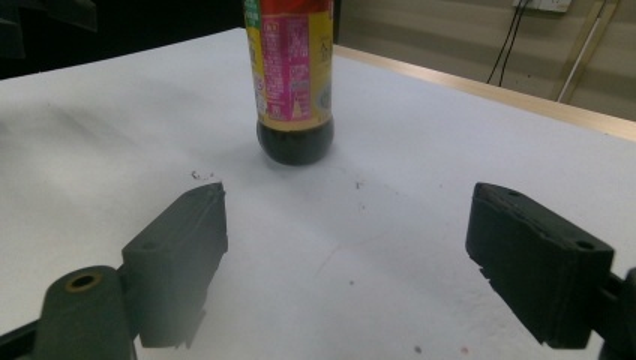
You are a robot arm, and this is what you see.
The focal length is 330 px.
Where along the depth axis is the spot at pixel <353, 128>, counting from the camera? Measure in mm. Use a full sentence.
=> From the lens, the spot at pixel <353, 128> is about 323 mm away.
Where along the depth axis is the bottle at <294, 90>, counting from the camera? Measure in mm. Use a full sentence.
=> From the lens, the bottle at <294, 90> is about 229 mm away.
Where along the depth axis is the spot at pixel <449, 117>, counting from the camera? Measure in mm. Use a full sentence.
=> From the lens, the spot at pixel <449, 117> is about 340 mm away.
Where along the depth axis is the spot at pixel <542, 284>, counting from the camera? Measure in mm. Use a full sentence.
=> From the lens, the spot at pixel <542, 284> is about 70 mm away.
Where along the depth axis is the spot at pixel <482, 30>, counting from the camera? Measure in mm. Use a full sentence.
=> From the lens, the spot at pixel <482, 30> is about 1291 mm away.
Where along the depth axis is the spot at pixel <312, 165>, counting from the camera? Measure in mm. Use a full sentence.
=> From the lens, the spot at pixel <312, 165> is about 274 mm away.
